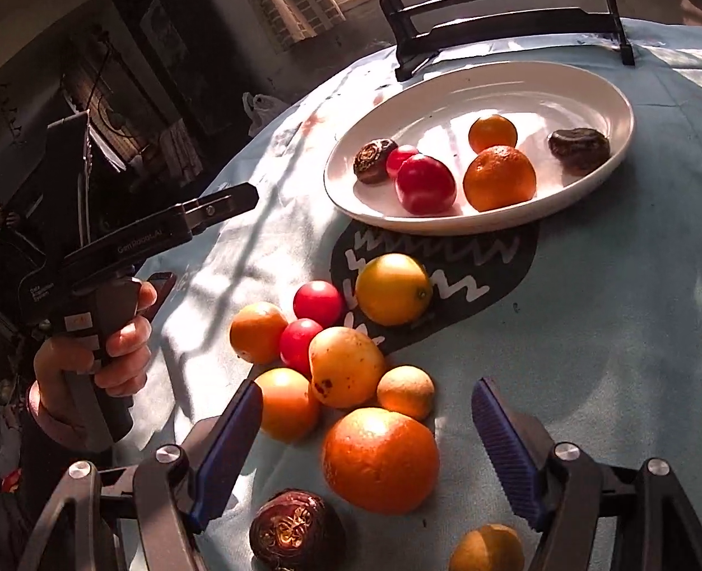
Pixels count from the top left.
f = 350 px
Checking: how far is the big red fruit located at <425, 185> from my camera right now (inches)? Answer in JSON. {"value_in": 7.9}
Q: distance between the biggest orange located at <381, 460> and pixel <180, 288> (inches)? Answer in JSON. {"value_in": 13.3}
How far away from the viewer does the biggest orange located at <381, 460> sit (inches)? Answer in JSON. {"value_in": 4.1}
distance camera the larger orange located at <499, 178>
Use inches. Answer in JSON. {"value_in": 6.6}
